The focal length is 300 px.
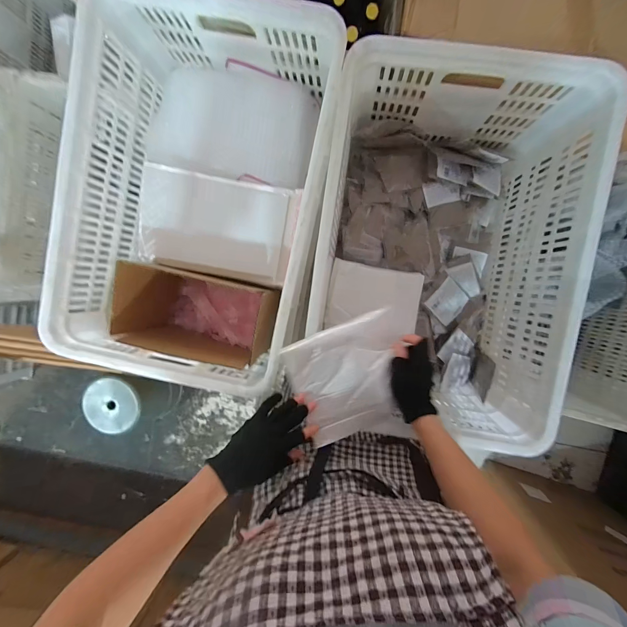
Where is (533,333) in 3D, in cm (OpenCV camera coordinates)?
(40.3, 3.7, 53.3)

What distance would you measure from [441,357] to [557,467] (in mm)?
993

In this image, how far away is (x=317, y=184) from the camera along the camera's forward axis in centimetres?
46.4

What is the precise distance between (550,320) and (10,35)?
64.28 inches

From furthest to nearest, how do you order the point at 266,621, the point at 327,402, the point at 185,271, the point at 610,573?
the point at 610,573
the point at 185,271
the point at 327,402
the point at 266,621

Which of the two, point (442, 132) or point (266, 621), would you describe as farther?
point (442, 132)

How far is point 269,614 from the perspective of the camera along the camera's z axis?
184 mm

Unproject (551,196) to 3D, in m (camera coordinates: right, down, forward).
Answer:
(0.442, -0.218, 0.536)

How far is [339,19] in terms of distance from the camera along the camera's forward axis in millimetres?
424

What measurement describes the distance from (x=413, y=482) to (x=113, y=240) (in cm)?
71.5

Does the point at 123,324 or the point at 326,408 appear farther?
the point at 123,324

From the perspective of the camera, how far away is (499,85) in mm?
472

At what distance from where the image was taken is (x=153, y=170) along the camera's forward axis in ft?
1.976

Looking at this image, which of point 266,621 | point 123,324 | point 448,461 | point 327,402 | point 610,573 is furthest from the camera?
point 610,573

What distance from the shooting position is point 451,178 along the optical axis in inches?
25.55

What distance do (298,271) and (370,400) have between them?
0.786 ft

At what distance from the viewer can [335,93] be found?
438 millimetres

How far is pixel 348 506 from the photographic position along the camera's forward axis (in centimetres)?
27.0

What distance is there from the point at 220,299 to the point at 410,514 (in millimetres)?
568

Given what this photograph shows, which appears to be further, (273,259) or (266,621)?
(273,259)

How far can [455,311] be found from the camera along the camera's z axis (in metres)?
0.681

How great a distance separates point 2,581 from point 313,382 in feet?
4.833

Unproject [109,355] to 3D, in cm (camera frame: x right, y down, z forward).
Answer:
(-35.9, 7.3, 54.8)
